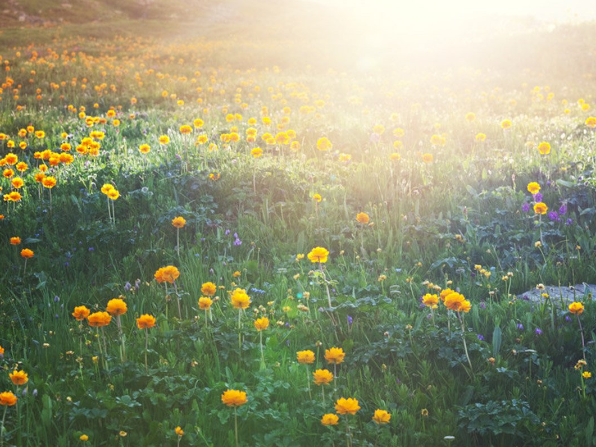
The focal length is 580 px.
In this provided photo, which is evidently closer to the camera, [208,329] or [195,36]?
[208,329]

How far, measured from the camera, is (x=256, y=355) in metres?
3.67

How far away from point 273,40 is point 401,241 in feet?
96.9

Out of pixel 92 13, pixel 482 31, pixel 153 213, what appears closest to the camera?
pixel 153 213

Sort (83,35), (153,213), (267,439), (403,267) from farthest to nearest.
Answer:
(83,35)
(153,213)
(403,267)
(267,439)

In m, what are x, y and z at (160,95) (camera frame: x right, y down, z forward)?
(-3.38, -3.15, 14.62)

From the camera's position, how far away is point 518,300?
4.08 metres

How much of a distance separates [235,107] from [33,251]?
7707 mm

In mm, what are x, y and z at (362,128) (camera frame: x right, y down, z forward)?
(995, -1451, 8926)

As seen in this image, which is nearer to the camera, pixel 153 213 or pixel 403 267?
pixel 403 267

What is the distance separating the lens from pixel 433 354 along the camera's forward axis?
359 centimetres

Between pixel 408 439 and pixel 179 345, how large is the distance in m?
1.58

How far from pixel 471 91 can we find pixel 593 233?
10.8 m

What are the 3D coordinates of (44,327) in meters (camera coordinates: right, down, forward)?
(-1.72, 0.71, 4.04)

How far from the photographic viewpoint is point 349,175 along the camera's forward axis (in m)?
6.80

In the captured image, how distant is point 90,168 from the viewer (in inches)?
281

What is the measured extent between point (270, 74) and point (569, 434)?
704 inches

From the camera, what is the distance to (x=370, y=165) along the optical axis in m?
6.94

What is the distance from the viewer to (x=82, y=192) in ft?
21.3

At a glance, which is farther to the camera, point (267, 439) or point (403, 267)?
point (403, 267)

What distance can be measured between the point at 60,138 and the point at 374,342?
7228 millimetres

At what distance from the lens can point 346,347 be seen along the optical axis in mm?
3674

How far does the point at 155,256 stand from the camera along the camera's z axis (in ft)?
17.3
